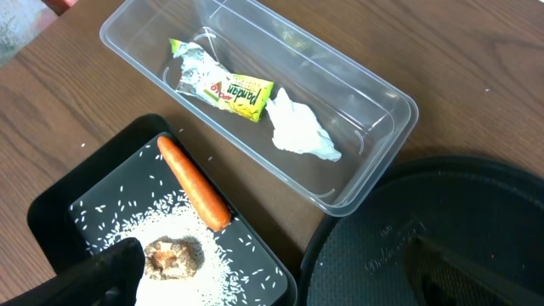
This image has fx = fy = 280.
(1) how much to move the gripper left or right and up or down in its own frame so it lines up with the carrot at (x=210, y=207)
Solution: 70 millimetres left, then 118 millimetres down
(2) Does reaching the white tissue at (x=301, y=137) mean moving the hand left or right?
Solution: right
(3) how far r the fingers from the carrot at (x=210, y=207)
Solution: approx. 226 millimetres
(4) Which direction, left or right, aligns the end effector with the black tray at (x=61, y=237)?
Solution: left
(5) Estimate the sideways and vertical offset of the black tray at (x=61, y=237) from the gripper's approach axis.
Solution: 252 millimetres left, then 161 millimetres down
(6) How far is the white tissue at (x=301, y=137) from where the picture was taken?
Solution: approx. 314 millimetres
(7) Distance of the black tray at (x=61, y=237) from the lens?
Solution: approx. 324 millimetres
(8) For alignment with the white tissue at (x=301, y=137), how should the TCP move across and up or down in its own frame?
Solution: 31 millimetres right, then 50 millimetres down
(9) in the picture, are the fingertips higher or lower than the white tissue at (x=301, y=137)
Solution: lower
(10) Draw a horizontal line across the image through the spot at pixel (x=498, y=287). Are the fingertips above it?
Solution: yes
